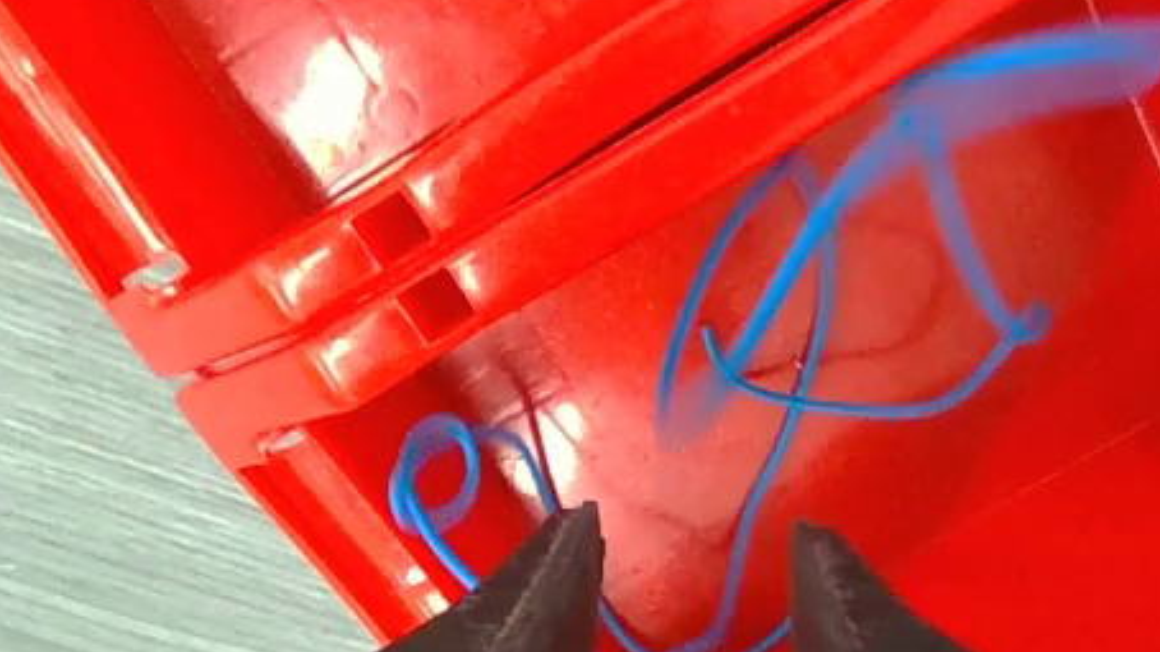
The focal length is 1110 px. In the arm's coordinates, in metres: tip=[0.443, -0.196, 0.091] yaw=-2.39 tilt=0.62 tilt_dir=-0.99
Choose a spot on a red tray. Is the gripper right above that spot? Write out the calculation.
Red tray: at (384, 60)
Going straight down, the gripper lands at: (653, 405)
Offset right in the image ≈ -0.047 m
Offset up in the image ≈ 0.064 m
Image right, in the arm's axes = (cos(yaw), sin(yaw)) = (cos(-2.39), sin(-2.39)) = (-0.731, -0.683)
Image up, in the arm's axes = (-sin(yaw), cos(yaw)) = (0.683, -0.731)
Move = offset right × image right + offset up × image up = -0.047 × (-0.731, -0.683) + 0.064 × (0.683, -0.731) = (0.078, -0.015) m
New position = tip + move = (0.443, -0.196) + (0.078, -0.015) = (0.521, -0.211) m
Length of the move = √(0.078² + (-0.015)²) = 0.079 m
Lined up (within 0.02 m)? 0.079 ≥ 0.02, so no
